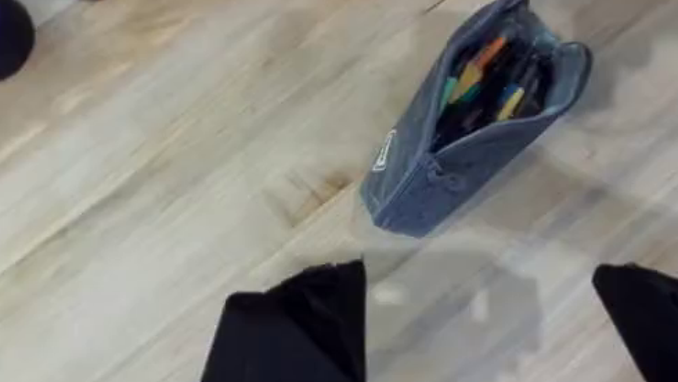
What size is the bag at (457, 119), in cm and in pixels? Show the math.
Actual size ≈ 22.8 cm
Edge pixels: (365, 204), (551, 33)
Size in pixels = √((551 - 365)² + (204 - 33)²) = 253 px
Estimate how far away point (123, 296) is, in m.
0.48
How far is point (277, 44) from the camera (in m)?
0.50
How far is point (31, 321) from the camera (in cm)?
47.6
